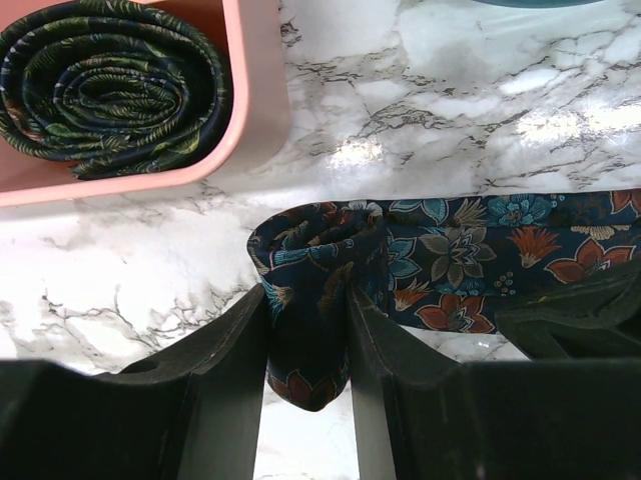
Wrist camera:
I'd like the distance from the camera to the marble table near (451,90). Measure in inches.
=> Around 7.2 in.
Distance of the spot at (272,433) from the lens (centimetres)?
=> Around 23.5 cm.
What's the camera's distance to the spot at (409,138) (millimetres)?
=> Around 191 mm.
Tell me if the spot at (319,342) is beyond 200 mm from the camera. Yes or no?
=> No.
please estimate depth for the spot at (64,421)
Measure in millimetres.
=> Around 38 mm.
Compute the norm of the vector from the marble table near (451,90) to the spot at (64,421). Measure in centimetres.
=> Around 19.2 cm.
